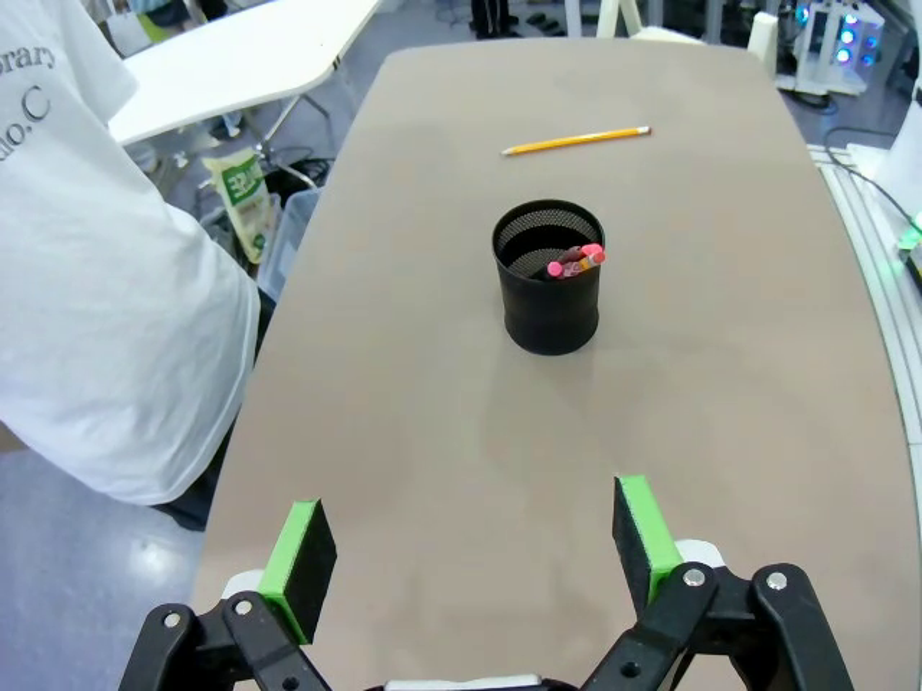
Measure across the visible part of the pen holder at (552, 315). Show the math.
Real size ≈ 12.5 cm
Edge pixels: (548, 200), (548, 354)
Size in the image = 354 - 200 = 154 px
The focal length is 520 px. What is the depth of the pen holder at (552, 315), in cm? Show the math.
Distance = focal length * real size / size in the image = 520 * 12.5 / 154 = 42.2 cm
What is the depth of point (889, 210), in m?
0.601
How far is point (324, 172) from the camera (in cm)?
209.0
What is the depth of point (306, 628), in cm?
11.4
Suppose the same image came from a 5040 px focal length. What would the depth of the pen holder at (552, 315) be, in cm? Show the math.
Distance = focal length * real size / size in the image = 5040 * 12.5 / 154 = 409.1 cm
